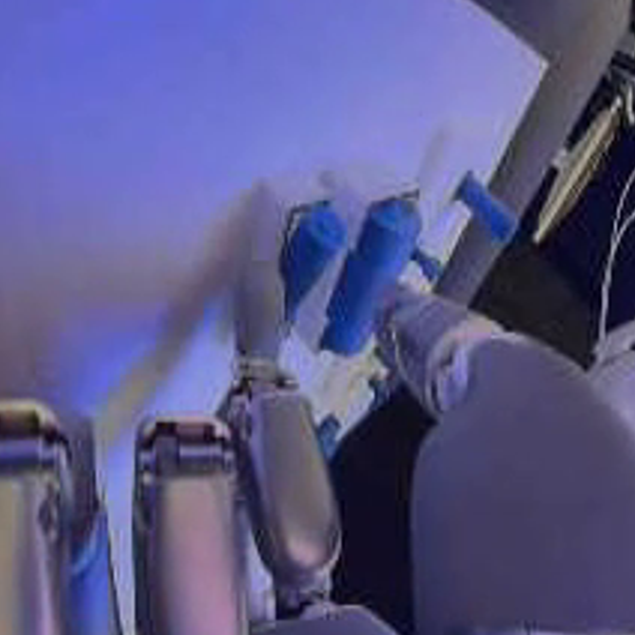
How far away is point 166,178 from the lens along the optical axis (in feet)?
0.317

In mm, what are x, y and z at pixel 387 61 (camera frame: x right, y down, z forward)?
(25, -75, 135)

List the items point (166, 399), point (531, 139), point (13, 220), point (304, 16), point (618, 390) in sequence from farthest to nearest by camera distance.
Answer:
point (531, 139)
point (618, 390)
point (166, 399)
point (304, 16)
point (13, 220)

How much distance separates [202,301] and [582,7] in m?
0.366

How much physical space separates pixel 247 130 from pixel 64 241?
2.12 inches

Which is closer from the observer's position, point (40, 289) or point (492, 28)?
point (40, 289)

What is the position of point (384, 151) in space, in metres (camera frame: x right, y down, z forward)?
(0.028, -0.058, 0.167)

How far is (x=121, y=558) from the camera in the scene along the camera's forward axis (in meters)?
0.179

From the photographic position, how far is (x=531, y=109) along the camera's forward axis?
0.318m

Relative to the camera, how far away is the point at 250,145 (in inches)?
4.41

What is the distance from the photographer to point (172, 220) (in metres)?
0.105

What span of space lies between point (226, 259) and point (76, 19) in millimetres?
79

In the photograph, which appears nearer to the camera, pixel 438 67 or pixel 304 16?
pixel 304 16

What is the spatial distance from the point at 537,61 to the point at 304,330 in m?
0.247

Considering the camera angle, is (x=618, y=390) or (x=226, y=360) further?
(x=618, y=390)

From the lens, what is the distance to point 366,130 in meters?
0.150

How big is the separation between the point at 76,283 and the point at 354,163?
108mm

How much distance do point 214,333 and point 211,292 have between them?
1.8cm

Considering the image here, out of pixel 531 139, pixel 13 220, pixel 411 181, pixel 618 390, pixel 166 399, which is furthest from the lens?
pixel 531 139

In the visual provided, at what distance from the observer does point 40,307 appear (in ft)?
0.278

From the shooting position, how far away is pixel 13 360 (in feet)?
0.276

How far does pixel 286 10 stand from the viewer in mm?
94

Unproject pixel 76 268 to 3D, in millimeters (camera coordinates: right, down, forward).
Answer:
(-59, -11, 88)
